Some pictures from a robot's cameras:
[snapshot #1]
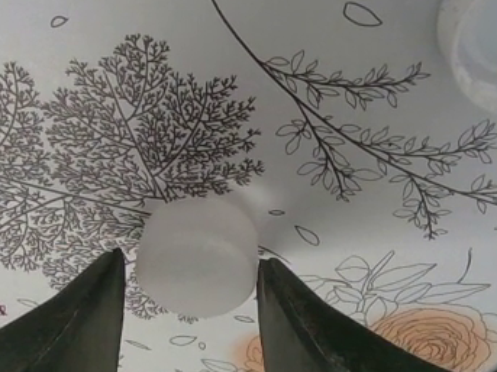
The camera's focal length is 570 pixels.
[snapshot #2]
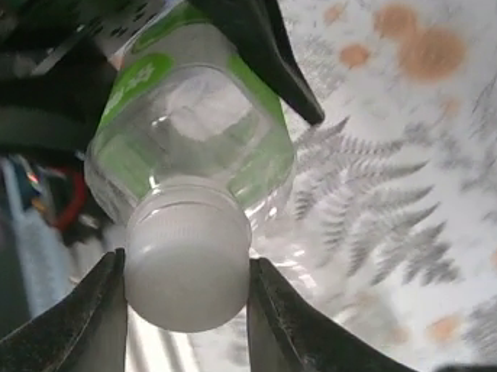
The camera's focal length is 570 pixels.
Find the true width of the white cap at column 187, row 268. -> around 3.0 centimeters
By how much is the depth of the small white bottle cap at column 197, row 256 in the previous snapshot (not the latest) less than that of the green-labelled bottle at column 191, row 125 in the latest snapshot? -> 3.5 centimeters
